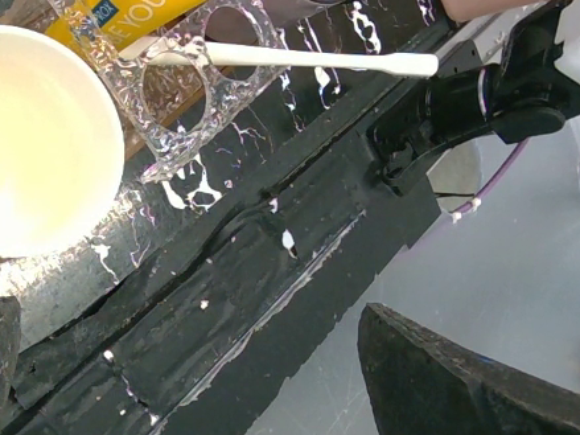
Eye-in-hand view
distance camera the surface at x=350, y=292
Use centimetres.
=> Looks like 49.1 centimetres.
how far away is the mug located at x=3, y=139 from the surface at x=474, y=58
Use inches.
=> About 21.7 inches.
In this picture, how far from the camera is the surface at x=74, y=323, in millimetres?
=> Roughly 327 millimetres from the viewpoint.
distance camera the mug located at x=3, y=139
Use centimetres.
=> It's 19.3 centimetres away.
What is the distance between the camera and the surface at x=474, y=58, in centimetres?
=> I'd say 63.9 centimetres.
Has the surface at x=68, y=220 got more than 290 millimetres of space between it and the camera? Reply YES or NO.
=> NO
